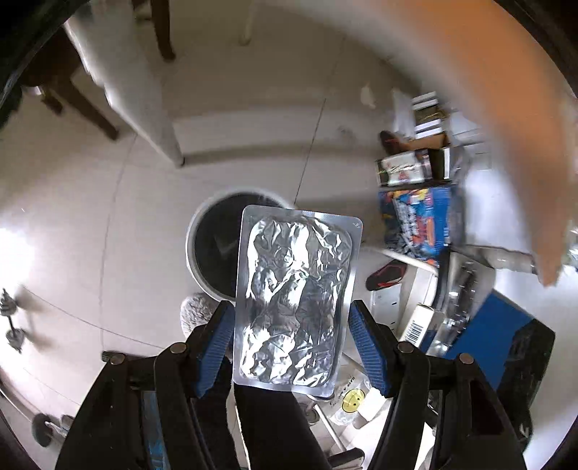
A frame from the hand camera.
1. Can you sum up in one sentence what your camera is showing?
My gripper is holding a silver foil blister pack above a tiled floor, with a round white bin with a dark inside below and a cluttered row of items to the right.
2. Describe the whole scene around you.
I'm looking down at a pale tiled floor, with my dark gripper fingers holding a silver foil blister pack in front of a round white bin with a dark inside. Furniture legs stand on the left, and a crowded assortment of boxes, packets and other items runs down the right side. A large, blurry orange-tan shape crosses the upper right corner.
3. What is the range offset of the point at (387, 275) behind the round white trash bin at (213, 250)? Report lengths in centimetres. Round it.
30 cm.
4. Straight-line distance, the surface at (195, 142) to the point at (419, 221)? Report lengths in centimetres. Round it.
79 cm.
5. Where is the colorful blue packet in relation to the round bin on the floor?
The blue packet is to the right of the round bin, among the clutter.
